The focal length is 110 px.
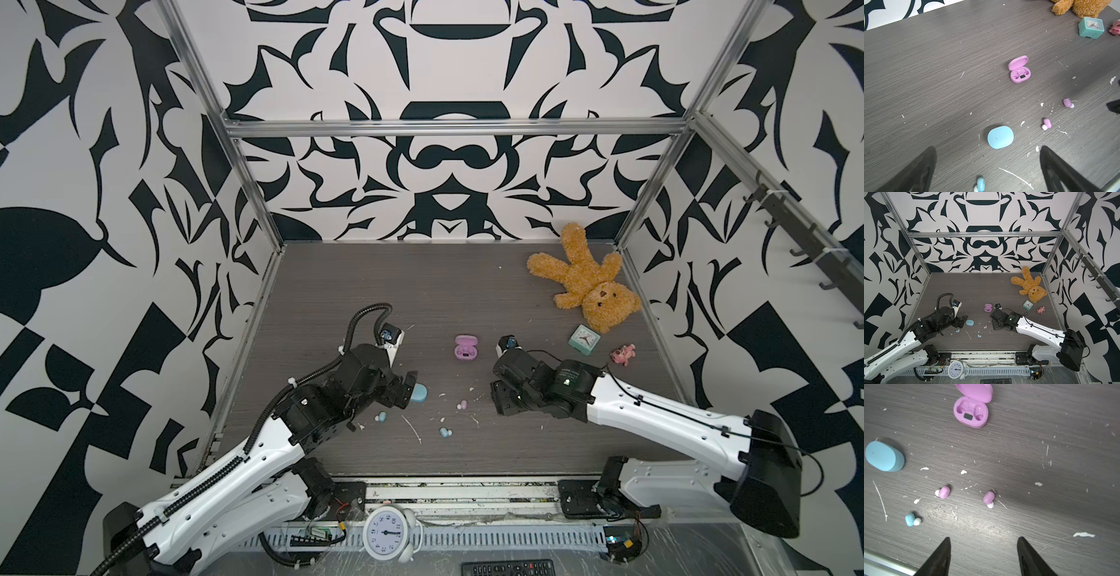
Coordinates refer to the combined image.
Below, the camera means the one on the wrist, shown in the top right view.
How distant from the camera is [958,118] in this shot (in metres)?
0.273

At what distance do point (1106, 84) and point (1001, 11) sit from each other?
1.418ft

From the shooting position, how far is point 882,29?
1.246 feet

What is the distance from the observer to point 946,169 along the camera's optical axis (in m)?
0.233

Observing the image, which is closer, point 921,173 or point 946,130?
point 921,173

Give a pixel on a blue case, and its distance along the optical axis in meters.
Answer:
(999,137), 0.239 meters

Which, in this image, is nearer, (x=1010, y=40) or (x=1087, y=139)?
(x=1087, y=139)

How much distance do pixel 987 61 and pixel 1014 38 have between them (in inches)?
5.26

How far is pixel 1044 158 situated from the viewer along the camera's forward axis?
3.63 inches

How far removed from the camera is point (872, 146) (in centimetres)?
23.9

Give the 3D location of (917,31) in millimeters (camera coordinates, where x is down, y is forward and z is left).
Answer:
(-229, 383, 282)

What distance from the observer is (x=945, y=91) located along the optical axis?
298 mm

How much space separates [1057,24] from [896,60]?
59.3 centimetres

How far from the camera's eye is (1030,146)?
261mm

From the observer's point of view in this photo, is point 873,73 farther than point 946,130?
Yes

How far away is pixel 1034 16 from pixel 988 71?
314 mm

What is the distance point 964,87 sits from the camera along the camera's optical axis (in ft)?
1.006

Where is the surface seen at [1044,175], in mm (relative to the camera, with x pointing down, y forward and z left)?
(60, 92, -42)
